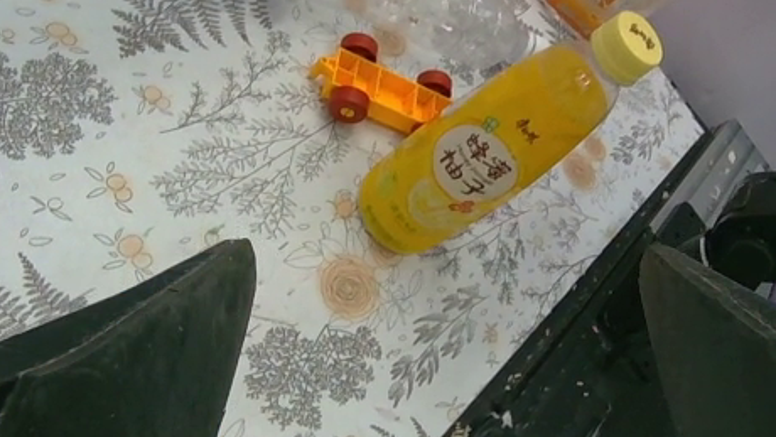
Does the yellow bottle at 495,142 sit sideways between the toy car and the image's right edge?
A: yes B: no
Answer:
A
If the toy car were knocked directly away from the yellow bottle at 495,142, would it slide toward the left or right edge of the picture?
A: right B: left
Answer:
B
